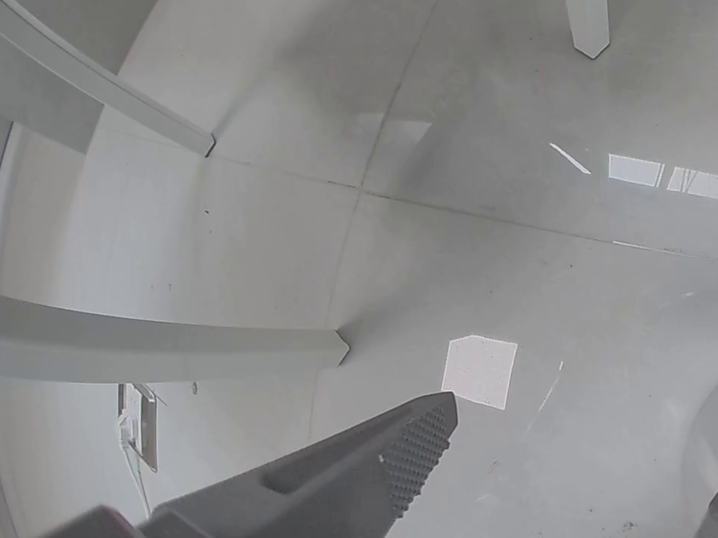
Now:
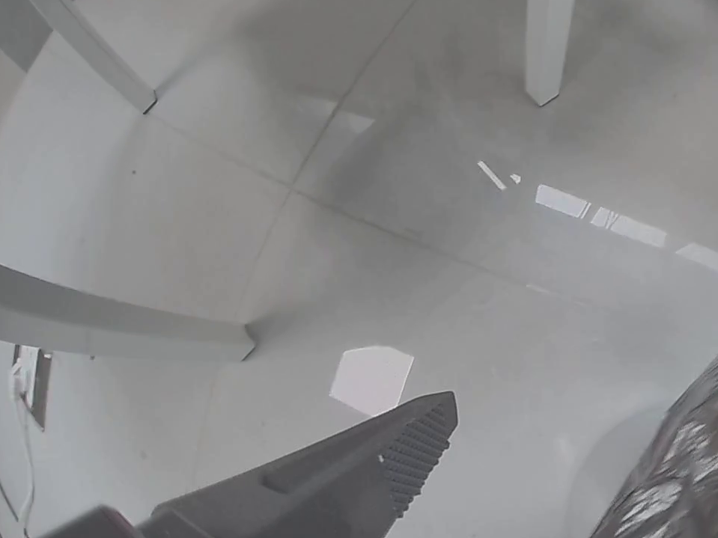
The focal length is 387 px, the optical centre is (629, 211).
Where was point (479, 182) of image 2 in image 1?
[546, 150]
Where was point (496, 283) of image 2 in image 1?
[580, 246]
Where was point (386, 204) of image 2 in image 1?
[456, 187]
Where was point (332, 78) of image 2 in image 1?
[381, 79]
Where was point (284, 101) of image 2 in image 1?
[338, 111]
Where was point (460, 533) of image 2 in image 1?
[576, 508]
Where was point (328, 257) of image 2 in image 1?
[408, 250]
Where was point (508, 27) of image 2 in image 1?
out of view
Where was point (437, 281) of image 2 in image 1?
[520, 253]
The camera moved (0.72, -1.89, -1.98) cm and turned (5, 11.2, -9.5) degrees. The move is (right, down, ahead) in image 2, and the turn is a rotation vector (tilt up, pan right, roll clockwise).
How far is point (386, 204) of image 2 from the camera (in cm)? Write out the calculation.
In image 1: (456, 187)
Lens distortion: too large to triangulate
Depth by eye ≈ 31.3 cm
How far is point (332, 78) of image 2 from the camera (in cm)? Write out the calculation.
In image 1: (381, 79)
Lens distortion: too large to triangulate
Depth by eye ≈ 32.9 cm
